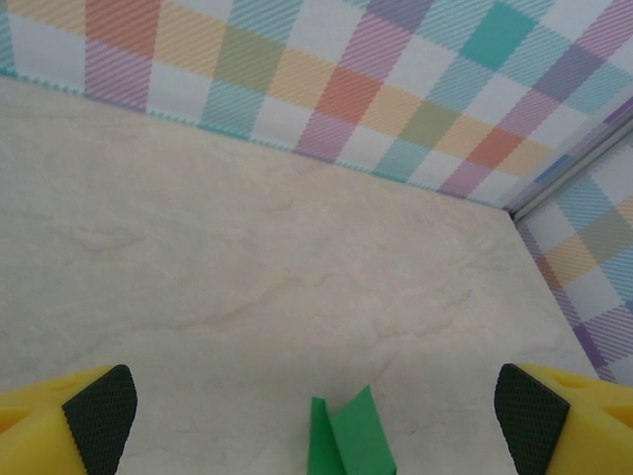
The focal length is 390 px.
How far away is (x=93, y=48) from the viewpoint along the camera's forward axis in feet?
1.787

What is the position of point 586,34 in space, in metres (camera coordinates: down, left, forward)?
(-0.335, -0.450, 0.628)

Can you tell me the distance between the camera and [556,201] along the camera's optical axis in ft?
2.967

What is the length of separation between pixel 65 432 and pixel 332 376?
0.425m

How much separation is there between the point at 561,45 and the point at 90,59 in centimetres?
74.2

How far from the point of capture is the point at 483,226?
33.00 inches

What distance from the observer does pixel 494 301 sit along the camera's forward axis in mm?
691

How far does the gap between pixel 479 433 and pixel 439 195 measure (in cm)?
48.4

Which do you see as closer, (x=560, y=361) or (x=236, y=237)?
(x=236, y=237)

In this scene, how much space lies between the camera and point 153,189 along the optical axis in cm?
52.4

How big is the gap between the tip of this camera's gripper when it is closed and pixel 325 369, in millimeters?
397

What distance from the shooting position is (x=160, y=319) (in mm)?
422

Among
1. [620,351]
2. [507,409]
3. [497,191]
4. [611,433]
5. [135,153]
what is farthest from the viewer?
[497,191]

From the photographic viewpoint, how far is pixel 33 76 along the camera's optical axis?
561 millimetres

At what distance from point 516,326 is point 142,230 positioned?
625 mm

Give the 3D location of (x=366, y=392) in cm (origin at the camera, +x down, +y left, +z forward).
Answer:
(17.4, -6.3, 43.8)

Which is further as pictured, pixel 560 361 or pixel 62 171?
pixel 560 361

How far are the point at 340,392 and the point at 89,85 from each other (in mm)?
570

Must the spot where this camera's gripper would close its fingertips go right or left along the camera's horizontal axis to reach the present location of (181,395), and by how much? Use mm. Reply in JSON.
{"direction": "left", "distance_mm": 130}

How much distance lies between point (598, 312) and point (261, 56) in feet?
2.665

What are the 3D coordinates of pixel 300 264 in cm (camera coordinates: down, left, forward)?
(3.7, 1.5, 55.3)

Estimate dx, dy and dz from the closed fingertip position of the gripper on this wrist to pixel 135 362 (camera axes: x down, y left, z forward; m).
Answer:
(0.088, 0.176, 0.292)

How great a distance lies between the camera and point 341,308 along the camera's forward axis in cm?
53.7

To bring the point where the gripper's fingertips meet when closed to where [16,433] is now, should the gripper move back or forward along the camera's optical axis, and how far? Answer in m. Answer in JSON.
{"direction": "back", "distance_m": 0.029}

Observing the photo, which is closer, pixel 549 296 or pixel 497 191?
pixel 549 296

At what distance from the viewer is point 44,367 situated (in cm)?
35.0

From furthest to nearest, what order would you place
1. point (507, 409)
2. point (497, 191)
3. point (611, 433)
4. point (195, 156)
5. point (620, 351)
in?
point (497, 191) → point (620, 351) → point (195, 156) → point (507, 409) → point (611, 433)
